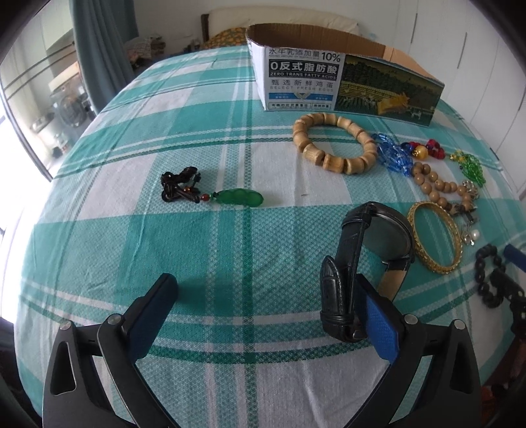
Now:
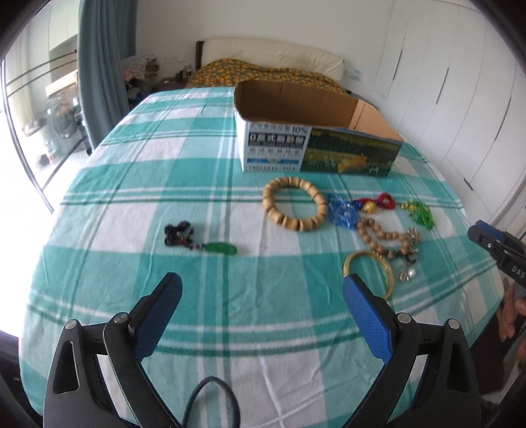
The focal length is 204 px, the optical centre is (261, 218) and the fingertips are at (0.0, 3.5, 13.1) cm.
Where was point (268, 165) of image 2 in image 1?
[296, 101]
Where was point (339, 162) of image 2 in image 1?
[379, 101]
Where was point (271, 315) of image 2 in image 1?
[317, 294]
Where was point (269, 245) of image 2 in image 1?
[308, 191]
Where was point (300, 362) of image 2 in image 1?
[359, 364]
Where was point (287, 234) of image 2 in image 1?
[330, 178]
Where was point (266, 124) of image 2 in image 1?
[289, 49]
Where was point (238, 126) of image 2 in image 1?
[255, 58]
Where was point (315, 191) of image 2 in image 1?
[358, 129]
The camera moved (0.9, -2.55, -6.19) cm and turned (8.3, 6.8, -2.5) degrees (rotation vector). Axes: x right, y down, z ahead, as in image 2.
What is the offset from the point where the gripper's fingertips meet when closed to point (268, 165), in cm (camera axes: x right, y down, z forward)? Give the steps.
Match in image 1: (296, 101)
Lens distortion: too large to triangulate
Estimated depth ≈ 28.5 cm
Right of the camera ≈ 1.1 cm
Down from the camera ≈ -7.5 cm
Offset = (right, down, depth) - fingertips = (1.1, -7.5, 28.5) - (0.0, 3.5, 13.1) = (1.1, -11.0, 15.4) cm
Is that point where the fingertips would close? no
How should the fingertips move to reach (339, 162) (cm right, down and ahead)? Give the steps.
Match in image 1: (379, 101)
Lens distortion: too large to triangulate
Estimated depth ≈ 29.4 cm
Right of the camera ≈ 12.3 cm
Down from the camera ≈ -8.6 cm
Offset = (right, down, depth) - fingertips = (12.3, -8.6, 29.4) - (0.0, 3.5, 13.1) = (12.3, -12.1, 16.3) cm
Is that point where the fingertips would close? no
